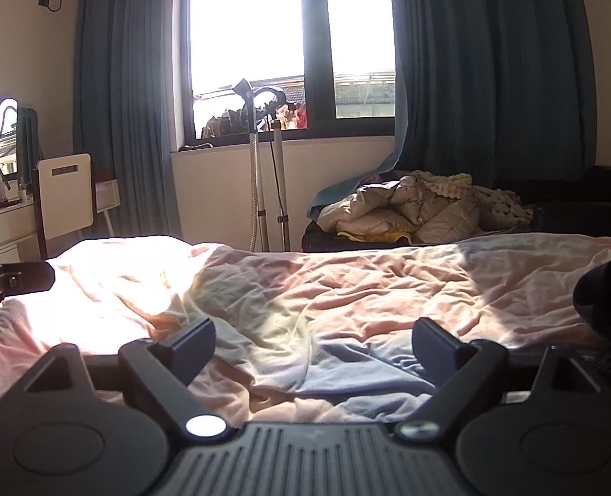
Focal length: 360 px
Question: Roughly how far is the spot at (321, 329) from the spot at (59, 11) in the actual scene?
A) 2 feet
B) 1 foot
C) 8 feet
D) 4 feet
Answer: C)

Question: Taking 7 feet as the threshold, is the spot at (488, 100) beyond it from the camera?
A) Yes
B) No
Answer: B)

Question: Can you tell how far the spot at (39, 212) is from the camera?
A) 12 feet
B) 22 feet
C) 7 feet
D) 4 feet
Answer: D)

Question: Report the depth value at the spot at (418, 204).
A) 2 feet
B) 8 feet
C) 4 feet
D) 14 feet
Answer: C)

